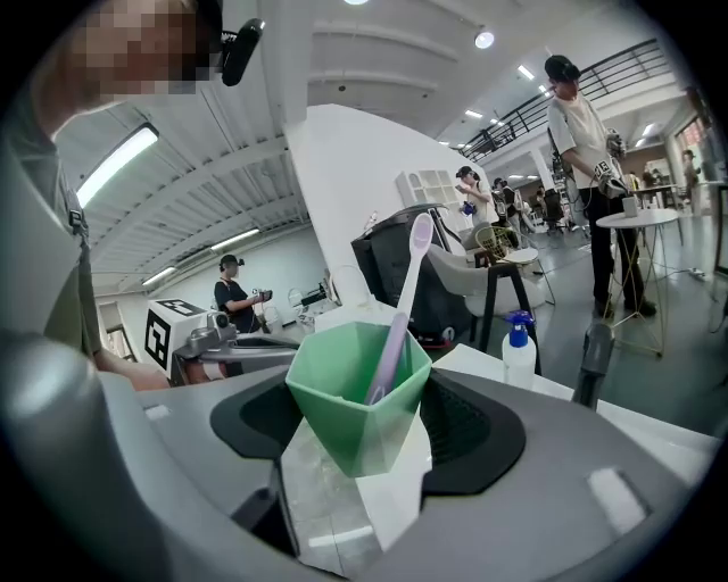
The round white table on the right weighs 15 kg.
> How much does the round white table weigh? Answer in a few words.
15 kg
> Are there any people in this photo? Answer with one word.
Yes
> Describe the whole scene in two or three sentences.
A gripper holds a hexagonal cup with a toothbrush standing in it, seen through a wide fisheye lens. Behind it is a large, bright indoor space with white walls and ceiling lights, where several people are standing and some are working with devices in their hands. Tables, chairs and a bottle with a pump top can also be seen.
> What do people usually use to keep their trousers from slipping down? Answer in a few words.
A belt
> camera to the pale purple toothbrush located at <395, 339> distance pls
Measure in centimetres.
9
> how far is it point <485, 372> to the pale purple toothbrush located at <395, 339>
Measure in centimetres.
41
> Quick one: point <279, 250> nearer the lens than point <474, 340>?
no
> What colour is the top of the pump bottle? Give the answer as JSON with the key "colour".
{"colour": "blue"}
